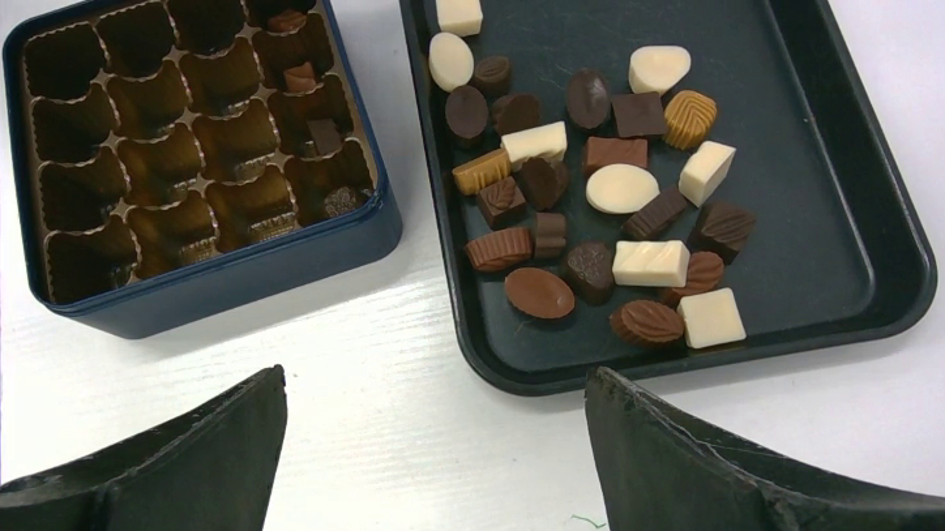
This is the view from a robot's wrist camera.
- If the photo were rotated 180 degrees, which side would the black tray at pixel (828,279) end up on, right or left?
- Left
- If the robot grabbed at the view's centre and missed the black tray at pixel (828,279), on which side of the black tray at pixel (828,279) did that attempt land, left or right?
- Left
